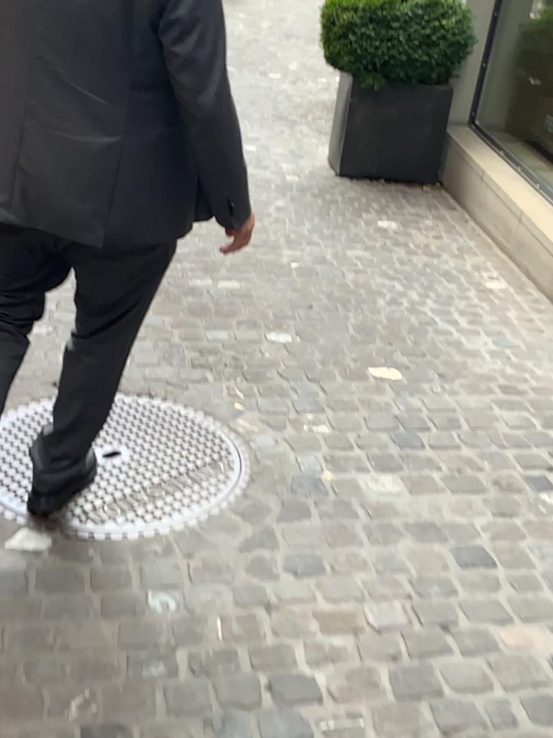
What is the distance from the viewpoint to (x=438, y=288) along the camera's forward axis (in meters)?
4.04

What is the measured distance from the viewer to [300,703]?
1.83m

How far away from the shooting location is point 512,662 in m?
1.99

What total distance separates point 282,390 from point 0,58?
158 centimetres

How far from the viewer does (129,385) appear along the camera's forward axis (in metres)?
2.97

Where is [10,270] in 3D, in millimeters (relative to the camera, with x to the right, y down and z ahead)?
(-546, -202, 1991)

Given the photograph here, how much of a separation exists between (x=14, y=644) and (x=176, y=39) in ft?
3.79

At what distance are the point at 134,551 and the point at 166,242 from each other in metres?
0.71

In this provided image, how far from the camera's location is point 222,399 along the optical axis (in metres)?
2.94

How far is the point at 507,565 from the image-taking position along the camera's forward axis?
2283mm

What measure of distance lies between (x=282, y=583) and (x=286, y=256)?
221cm

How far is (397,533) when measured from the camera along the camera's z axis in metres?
2.36

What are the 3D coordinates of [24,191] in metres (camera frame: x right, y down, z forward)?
(-0.46, -0.32, 1.76)

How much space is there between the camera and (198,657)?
6.28 feet

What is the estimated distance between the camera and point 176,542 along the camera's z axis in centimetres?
225

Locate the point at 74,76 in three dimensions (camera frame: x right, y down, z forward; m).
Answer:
(-0.35, -0.51, 1.67)
